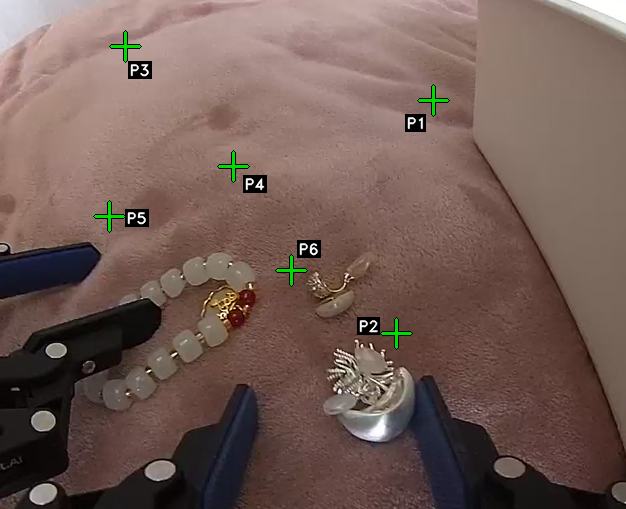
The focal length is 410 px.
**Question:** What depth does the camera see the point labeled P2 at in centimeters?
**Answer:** 12.6

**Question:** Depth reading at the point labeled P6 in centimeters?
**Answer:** 14.7

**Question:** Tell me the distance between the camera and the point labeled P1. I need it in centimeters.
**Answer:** 24.2

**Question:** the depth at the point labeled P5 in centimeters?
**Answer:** 17.9

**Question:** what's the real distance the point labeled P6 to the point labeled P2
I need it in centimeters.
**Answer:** 4.5

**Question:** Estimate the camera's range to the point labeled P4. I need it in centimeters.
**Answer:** 19.1

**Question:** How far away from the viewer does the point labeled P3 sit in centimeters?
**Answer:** 33.2

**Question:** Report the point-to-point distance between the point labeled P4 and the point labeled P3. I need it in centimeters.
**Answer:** 26.0

